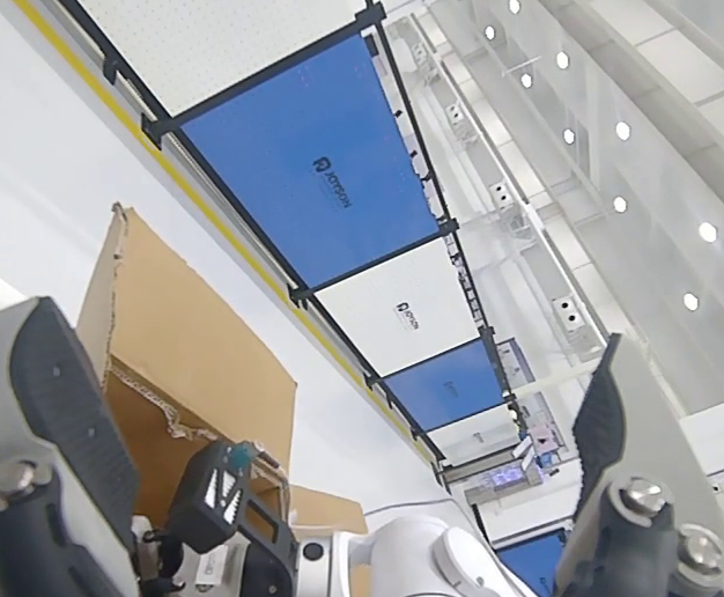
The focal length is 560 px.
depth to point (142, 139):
235 cm.
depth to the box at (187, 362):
46 cm.
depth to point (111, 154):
205 cm.
